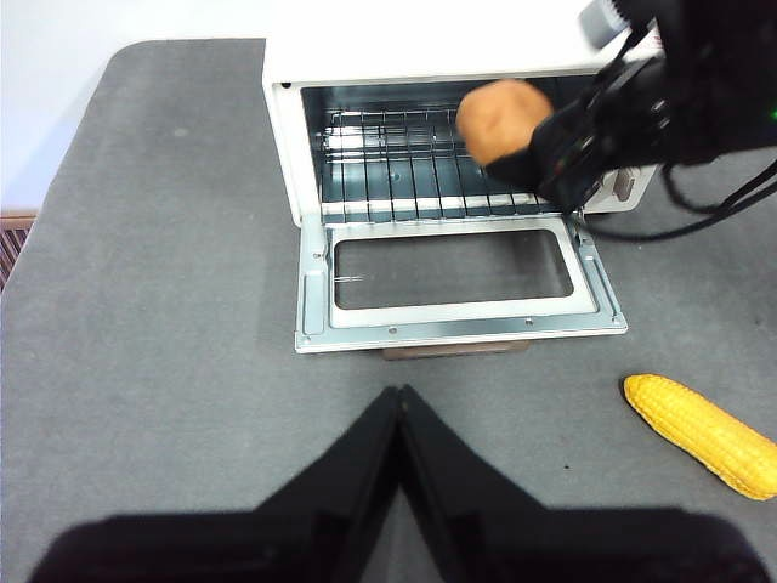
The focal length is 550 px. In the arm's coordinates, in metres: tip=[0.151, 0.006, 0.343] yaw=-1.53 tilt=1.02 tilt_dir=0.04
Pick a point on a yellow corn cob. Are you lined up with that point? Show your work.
Yellow corn cob: at (735, 452)
Going straight down, the gripper lands: below the image
Error right in the image: about 0.260 m
Error up in the image: about 0.110 m
Image right, in the arm's axes = (cos(yaw), sin(yaw)) = (cos(-1.53), sin(-1.53)) = (0.041, -0.999)
Image up, in the arm's axes = (-sin(yaw), cos(yaw)) = (0.999, 0.041)
Move = error right * image right + error up * image up = 0.260 * (0.041, -0.999) + 0.110 * (0.999, 0.041) = (0.121, -0.255) m
New position = tip + move = (0.151, 0.006) + (0.121, -0.255) = (0.272, -0.249) m
Distance to move = sqrt(0.121^2 + (-0.255)^2) = 0.282 m
Lined up (within 0.02 m)? 0.282 >= 0.02, so no
